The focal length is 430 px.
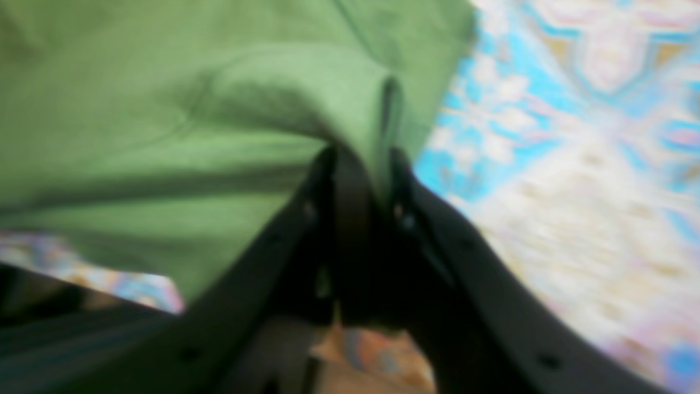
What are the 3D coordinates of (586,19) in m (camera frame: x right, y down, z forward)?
(0.124, -0.093, 0.218)

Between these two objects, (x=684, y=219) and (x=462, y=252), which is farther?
(x=684, y=219)

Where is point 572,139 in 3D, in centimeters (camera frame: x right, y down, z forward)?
(11.5, -3.0, 21.6)

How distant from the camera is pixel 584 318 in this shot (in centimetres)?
20.7

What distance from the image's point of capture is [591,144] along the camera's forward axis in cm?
21.3

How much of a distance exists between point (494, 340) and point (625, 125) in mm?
199

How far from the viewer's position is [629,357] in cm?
19.9

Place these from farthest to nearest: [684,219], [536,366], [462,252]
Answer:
[684,219] → [462,252] → [536,366]

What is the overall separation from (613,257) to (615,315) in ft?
0.094

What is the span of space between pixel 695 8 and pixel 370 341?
23.6 centimetres

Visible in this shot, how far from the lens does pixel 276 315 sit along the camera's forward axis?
7.2 cm

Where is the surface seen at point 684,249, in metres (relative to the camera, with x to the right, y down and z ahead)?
(0.161, 0.025, 0.196)

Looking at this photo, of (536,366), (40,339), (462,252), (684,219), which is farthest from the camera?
(40,339)

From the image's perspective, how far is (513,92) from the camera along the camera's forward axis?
0.745ft

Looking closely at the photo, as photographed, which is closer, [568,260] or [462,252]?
[462,252]

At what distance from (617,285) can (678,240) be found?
0.035 meters

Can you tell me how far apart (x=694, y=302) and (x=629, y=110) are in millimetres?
98

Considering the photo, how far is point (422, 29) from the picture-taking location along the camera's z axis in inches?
8.47

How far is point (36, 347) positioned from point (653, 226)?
493mm

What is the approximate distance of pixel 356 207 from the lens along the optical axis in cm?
9.5

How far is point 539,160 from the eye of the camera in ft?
0.721

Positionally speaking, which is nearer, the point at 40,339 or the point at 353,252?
the point at 353,252

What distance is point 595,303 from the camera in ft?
0.676
